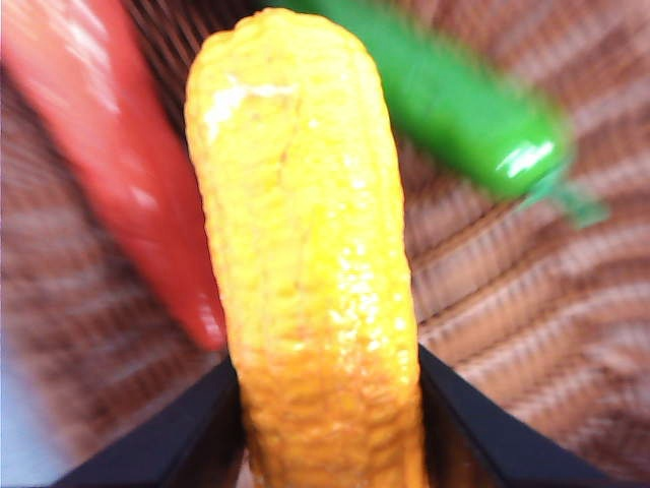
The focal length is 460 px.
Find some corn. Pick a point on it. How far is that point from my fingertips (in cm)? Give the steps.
Where the fingertips would meet: at (336, 355), depth: about 12.3 cm
Corn: at (289, 137), depth: about 8.1 cm
Forward = object depth - fingertip depth = 8.1 - 12.3 = -4.2 cm
Right of the fingertips: about -0.8 cm
Down from the fingertips: about -4.8 cm
Straight-line distance = sqrt(forward^2 + right^2 + down^2) = sqrt((-4.2)^2 + (-0.8)^2 + (-4.8)^2) = 6.4 cm
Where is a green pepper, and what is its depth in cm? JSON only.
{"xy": [493, 131], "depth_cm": 13.9}
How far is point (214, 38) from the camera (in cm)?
9.0
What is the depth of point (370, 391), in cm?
8.2
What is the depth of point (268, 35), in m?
0.084
